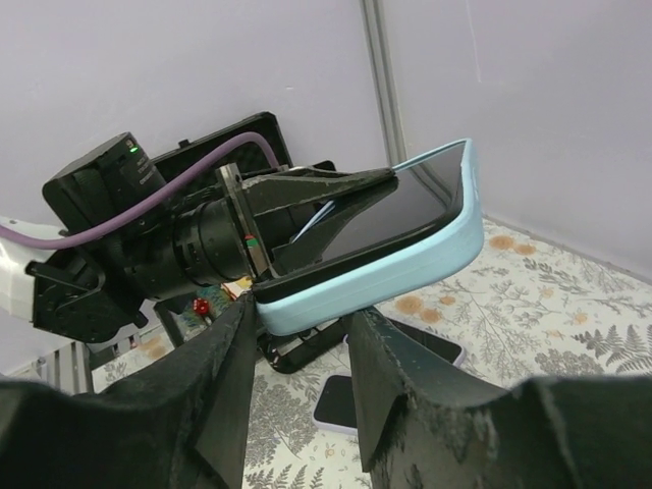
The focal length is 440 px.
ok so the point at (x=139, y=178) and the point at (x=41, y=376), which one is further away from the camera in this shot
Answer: the point at (x=41, y=376)
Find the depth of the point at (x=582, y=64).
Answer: approximately 55.6 cm
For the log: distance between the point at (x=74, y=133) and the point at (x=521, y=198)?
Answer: approximately 72.0 cm
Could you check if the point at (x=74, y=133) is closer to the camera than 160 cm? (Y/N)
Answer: Y
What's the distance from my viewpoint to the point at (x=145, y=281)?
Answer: approximately 30.1 cm
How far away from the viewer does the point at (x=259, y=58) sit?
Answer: approximately 76.0 cm
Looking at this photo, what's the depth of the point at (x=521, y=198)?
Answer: approximately 74.1 cm
